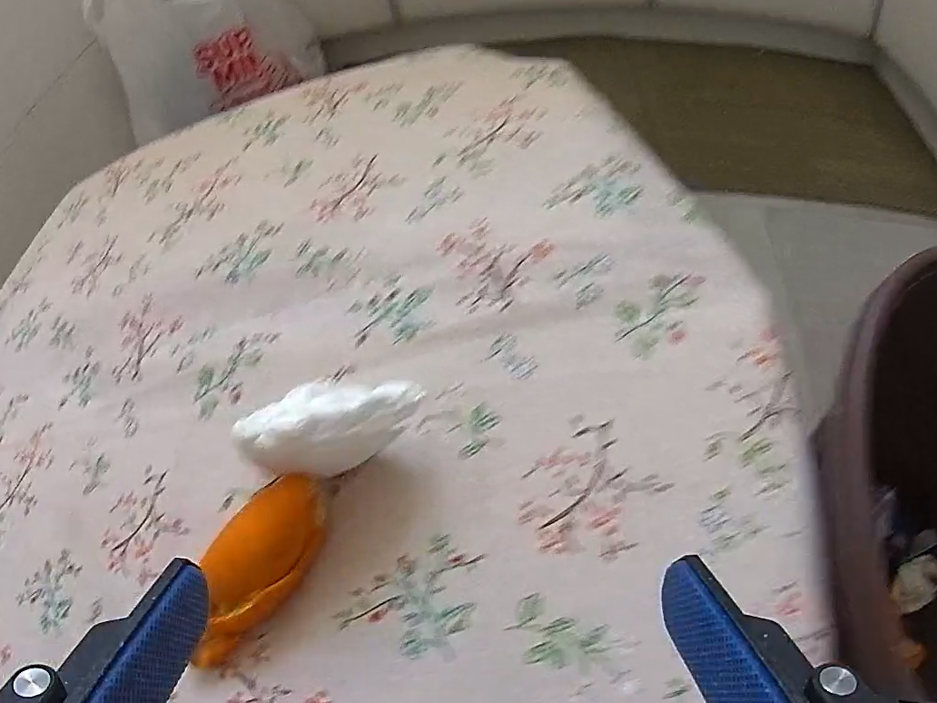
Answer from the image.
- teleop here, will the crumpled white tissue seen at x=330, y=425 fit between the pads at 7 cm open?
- yes
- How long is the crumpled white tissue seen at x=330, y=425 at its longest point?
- I'd put the crumpled white tissue seen at x=330, y=425 at 7 cm.
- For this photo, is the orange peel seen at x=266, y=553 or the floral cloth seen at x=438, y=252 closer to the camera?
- The closer one is the orange peel.
